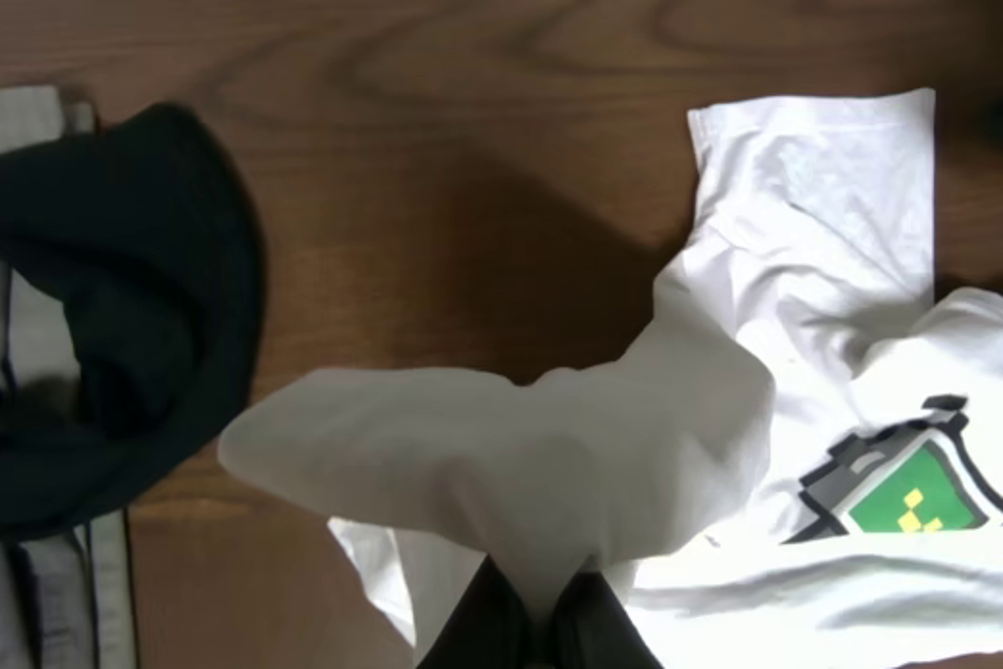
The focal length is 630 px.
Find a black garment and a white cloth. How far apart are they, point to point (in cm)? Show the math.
Black garment: at (110, 212), depth ≈ 34.6 cm
White cloth: at (802, 266), depth ≈ 38.2 cm
Gap across the image ≈ 40.2 cm
Depth gap = 38.2 - 34.6 = 3.6 cm
Distance = √(gap across the image² + depth gap²) = √(40.2² + 3.6²) = 40.4 cm
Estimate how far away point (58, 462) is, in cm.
29.6
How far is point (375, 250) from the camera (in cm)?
37.1
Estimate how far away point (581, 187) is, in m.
0.385
